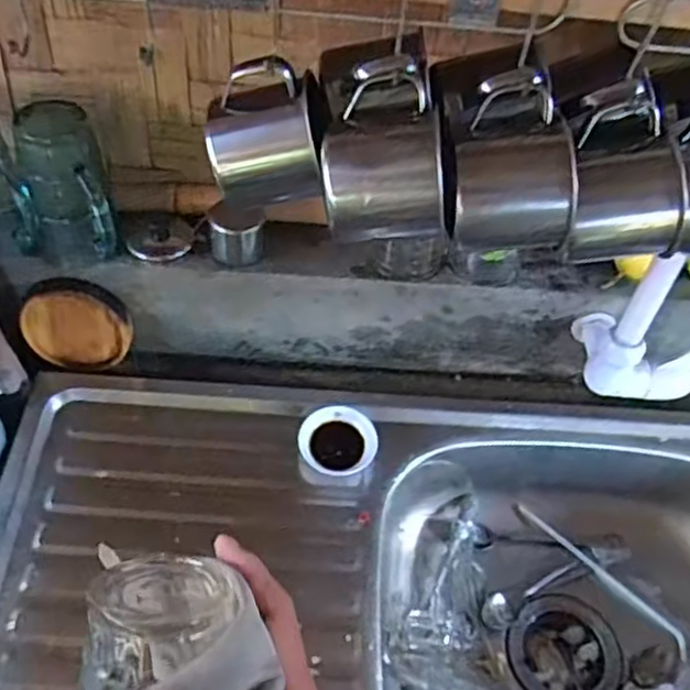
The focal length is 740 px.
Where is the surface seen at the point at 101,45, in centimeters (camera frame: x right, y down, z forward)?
(-20.0, -24.5, 60.6)

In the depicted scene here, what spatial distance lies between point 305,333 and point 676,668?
1.533ft

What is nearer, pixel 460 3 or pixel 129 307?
pixel 460 3

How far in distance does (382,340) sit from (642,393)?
0.785ft

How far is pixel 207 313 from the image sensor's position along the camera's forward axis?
27.50 inches

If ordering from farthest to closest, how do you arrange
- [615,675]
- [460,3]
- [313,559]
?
[615,675]
[313,559]
[460,3]

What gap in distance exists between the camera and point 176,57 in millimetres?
612

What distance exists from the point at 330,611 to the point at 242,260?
1.024ft

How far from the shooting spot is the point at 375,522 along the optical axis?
64.9 centimetres

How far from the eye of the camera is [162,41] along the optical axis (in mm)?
603

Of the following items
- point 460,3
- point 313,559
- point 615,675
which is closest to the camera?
point 460,3

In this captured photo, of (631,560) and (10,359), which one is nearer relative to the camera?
(10,359)

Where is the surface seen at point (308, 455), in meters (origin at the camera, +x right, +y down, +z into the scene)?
(-0.034, 0.101, 0.671)

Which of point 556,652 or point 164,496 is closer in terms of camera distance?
point 164,496

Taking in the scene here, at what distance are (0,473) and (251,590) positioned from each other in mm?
393

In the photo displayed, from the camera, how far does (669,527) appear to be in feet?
2.46

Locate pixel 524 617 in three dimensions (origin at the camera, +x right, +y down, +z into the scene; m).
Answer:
(0.175, 0.269, 0.724)

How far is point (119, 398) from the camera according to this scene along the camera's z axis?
0.71 meters

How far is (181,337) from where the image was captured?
725mm

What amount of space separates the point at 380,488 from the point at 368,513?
0.03 m

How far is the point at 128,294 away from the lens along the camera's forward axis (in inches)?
26.96

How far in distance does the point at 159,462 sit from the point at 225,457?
0.199ft

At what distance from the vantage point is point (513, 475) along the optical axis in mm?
764
